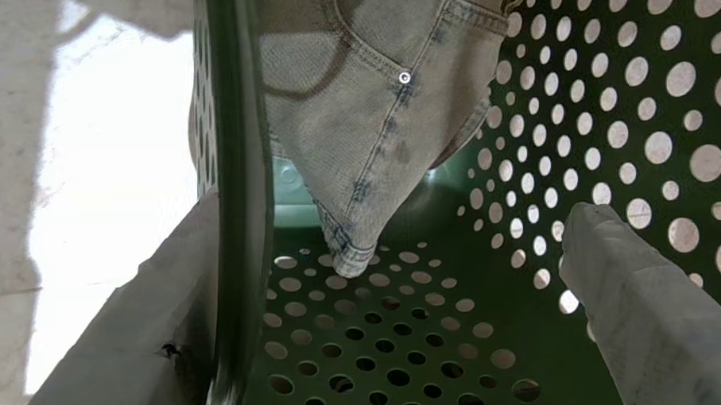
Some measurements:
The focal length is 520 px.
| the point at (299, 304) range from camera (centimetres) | 34.2 |
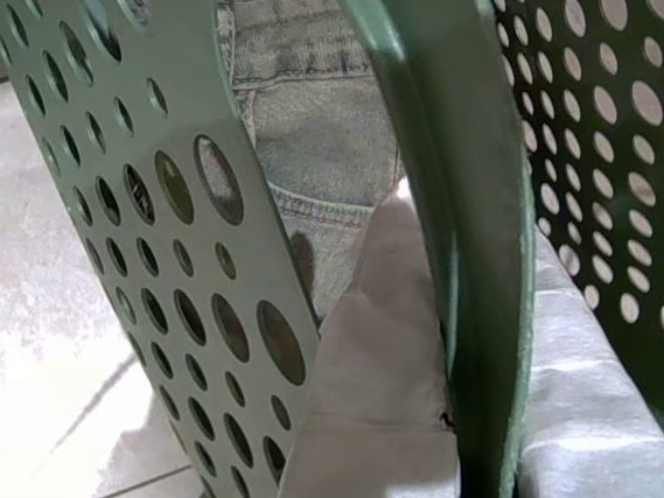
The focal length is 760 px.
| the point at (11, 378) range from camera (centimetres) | 72.3 |
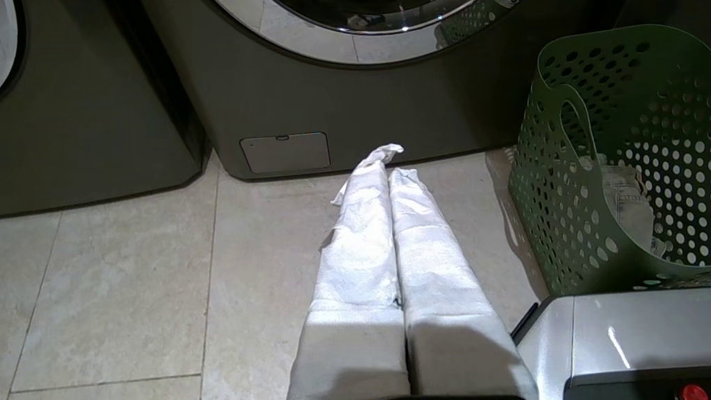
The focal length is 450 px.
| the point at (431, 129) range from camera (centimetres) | 89.4 |
